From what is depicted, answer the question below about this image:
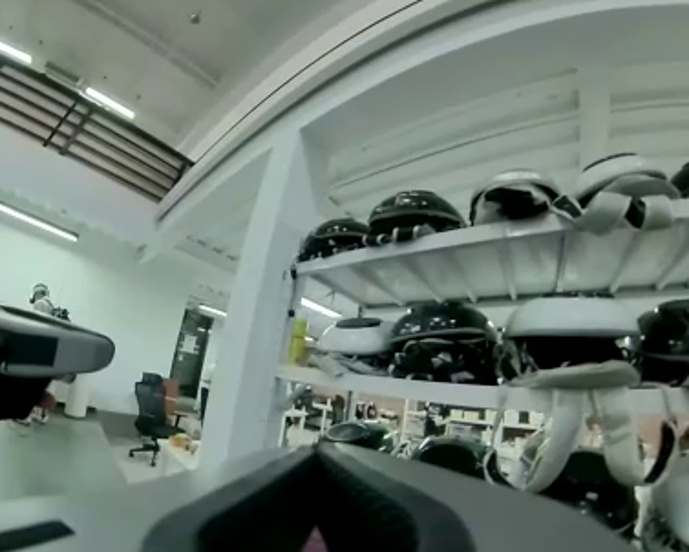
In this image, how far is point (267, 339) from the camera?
1042 millimetres

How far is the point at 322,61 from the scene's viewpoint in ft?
4.49

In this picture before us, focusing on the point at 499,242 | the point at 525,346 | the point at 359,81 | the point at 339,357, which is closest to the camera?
the point at 525,346

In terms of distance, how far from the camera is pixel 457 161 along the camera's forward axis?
1.80 metres

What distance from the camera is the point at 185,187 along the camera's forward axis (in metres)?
2.41

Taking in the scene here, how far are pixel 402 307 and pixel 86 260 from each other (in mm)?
4272

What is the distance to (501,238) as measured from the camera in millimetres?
687

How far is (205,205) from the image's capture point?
2138mm

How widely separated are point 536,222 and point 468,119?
117.0 centimetres

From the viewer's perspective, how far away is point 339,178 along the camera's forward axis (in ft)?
6.98

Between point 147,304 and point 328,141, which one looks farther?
point 147,304

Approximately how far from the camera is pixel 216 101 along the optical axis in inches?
172.88

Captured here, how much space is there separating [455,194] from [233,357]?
196.7 cm

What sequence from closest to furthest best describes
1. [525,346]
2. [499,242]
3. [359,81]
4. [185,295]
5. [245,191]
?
1. [525,346]
2. [499,242]
3. [359,81]
4. [245,191]
5. [185,295]

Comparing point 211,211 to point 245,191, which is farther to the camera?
point 211,211

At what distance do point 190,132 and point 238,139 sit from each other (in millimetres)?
4117

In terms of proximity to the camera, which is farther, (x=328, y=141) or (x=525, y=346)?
(x=328, y=141)

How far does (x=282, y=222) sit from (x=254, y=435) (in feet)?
2.96

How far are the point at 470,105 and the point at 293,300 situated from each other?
1439mm

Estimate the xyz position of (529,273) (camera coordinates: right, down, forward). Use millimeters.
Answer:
(662, -21, 908)

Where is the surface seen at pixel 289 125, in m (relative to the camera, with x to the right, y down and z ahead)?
(-0.303, -0.882, 1.498)

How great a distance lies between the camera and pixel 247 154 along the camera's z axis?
1.74 meters

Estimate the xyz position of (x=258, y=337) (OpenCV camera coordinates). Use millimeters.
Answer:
(-331, 235, 1012)
